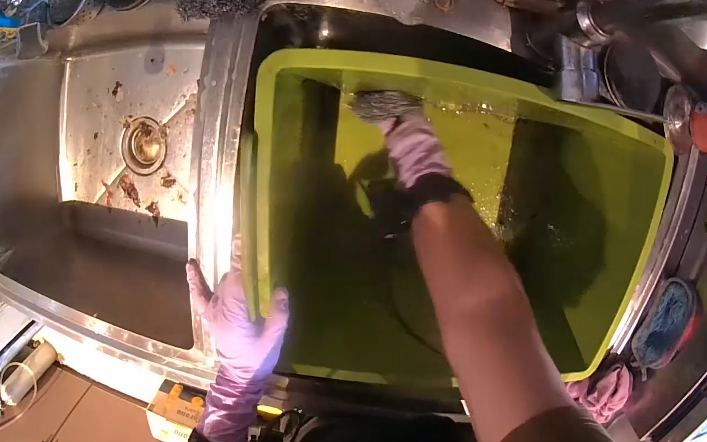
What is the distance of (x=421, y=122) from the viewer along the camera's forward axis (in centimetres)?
40.7

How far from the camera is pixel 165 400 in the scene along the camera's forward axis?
1.202 m

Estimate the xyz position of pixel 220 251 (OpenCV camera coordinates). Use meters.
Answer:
(-0.137, 0.030, 0.334)

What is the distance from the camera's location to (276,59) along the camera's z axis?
9.83 inches

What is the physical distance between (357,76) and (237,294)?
0.353 metres

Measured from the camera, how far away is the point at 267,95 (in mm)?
262

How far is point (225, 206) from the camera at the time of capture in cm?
31.9

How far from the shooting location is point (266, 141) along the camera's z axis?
0.276 metres

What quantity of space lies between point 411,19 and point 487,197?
0.385 metres

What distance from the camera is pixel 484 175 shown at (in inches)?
21.89

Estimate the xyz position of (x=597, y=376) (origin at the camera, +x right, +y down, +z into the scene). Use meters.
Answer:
(0.352, 0.212, 0.358)

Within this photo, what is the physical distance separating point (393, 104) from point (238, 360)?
1.161 ft

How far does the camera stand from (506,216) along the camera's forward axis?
57.4cm

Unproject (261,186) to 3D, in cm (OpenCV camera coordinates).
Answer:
(-8.0, -3.1, 29.2)

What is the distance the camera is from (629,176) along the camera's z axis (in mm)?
345
